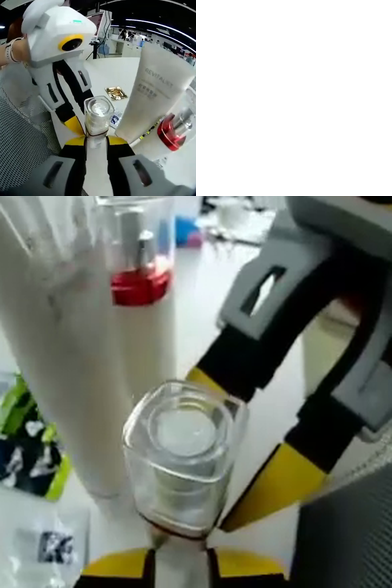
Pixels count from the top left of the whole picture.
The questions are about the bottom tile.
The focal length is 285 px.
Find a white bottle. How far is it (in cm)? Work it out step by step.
Location: (182, 449)
Endpoints: (122, 439), (232, 470)
Size in pixels = √((232 − 122)² + (470 − 439)²) = 114 px
Real size ≈ 3.1 cm
Distance = focal length × real size / size in pixels = 285 × 3.1 / 114 = 7.8 cm
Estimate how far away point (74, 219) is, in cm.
6.3
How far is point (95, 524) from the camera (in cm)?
17.1
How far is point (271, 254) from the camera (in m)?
0.096
